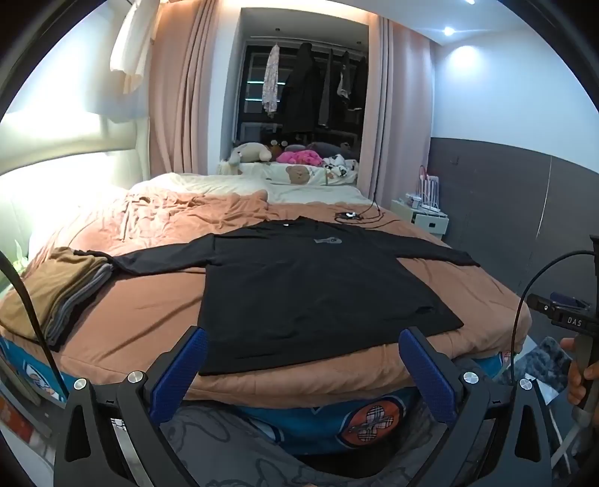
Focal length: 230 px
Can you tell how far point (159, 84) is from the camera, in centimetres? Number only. 119.8
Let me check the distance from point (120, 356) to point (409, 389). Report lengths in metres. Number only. 0.526
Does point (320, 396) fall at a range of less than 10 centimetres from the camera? No.
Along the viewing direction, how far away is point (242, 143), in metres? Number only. 2.203
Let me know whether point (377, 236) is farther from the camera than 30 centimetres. Yes.
